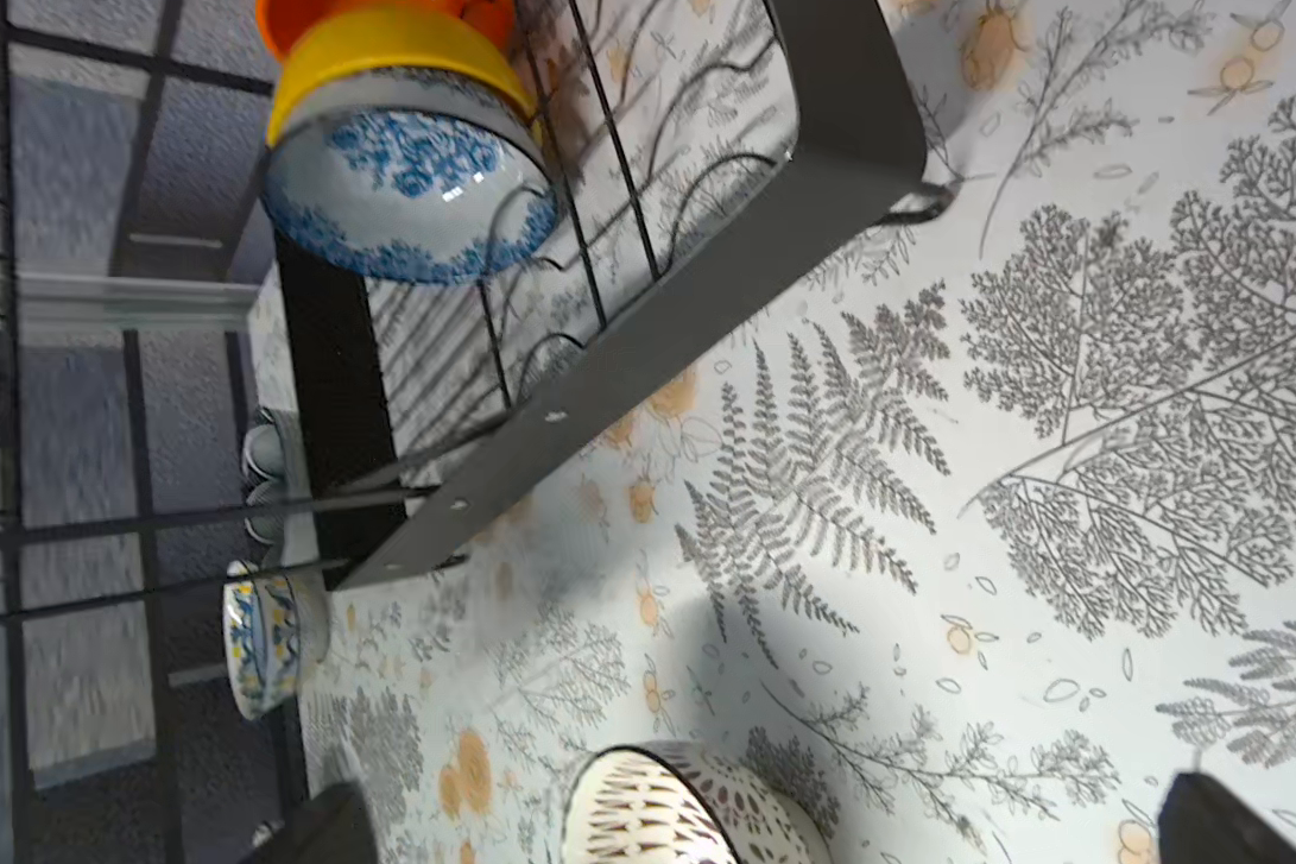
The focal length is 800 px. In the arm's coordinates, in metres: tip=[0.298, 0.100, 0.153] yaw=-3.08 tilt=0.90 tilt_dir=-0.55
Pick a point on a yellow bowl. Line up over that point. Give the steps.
Yellow bowl: at (397, 32)
Where the gripper would land: (1192, 595)
Error right in the image ≈ -0.264 m
Error up in the image ≈ 0.178 m
Image right, in the arm's axes = (cos(yaw), sin(yaw)) = (cos(-3.08), sin(-3.08)) = (-0.998, -0.062)
Image up, in the arm's axes = (-sin(yaw), cos(yaw)) = (0.062, -0.998)
Move = error right × image right + error up × image up = -0.264 × (-0.998, -0.062) + 0.178 × (0.062, -0.998) = (0.275, -0.161) m
Target = tip + move = (0.298, 0.100) + (0.275, -0.161) = (0.573, -0.061) m
Length of the move = √(0.275² + (-0.161)²) = 0.319 m
Lined up before the move (within 0.02 m)? 0.319 ≥ 0.02, so no
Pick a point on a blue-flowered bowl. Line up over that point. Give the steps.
Blue-flowered bowl: at (405, 171)
Where the gripper would land: (1192, 595)
Error right in the image ≈ -0.336 m
Error up in the image ≈ 0.143 m
Image right, in the arm's axes = (cos(yaw), sin(yaw)) = (cos(-3.08), sin(-3.08)) = (-0.998, -0.062)
Image up, in the arm's axes = (-sin(yaw), cos(yaw)) = (0.062, -0.998)
Move = error right × image right + error up × image up = -0.336 × (-0.998, -0.062) + 0.143 × (0.062, -0.998) = (0.344, -0.122) m
Target = tip + move = (0.298, 0.100) + (0.344, -0.122) = (0.642, -0.022) m
Length of the move = √(0.344² + (-0.122)²) = 0.365 m
Lined up before the move (within 0.02 m)? 0.365 ≥ 0.02, so no
